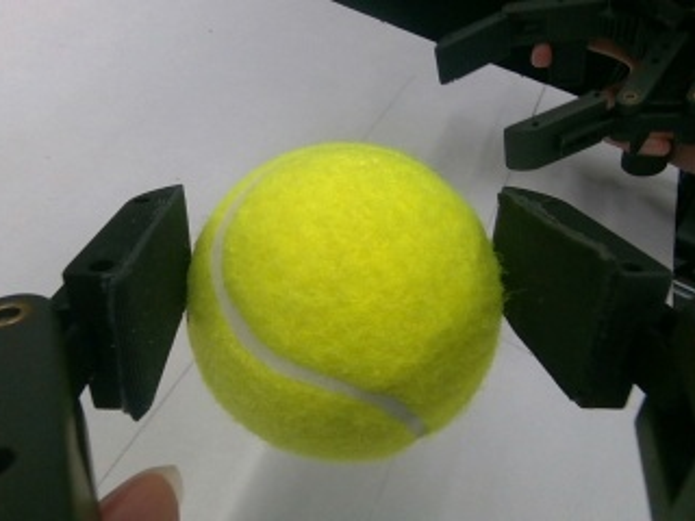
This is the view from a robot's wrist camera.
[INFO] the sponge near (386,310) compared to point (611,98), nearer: no sponge in view
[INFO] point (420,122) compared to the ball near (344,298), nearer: ball near (344,298)
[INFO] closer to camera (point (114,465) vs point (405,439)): point (405,439)
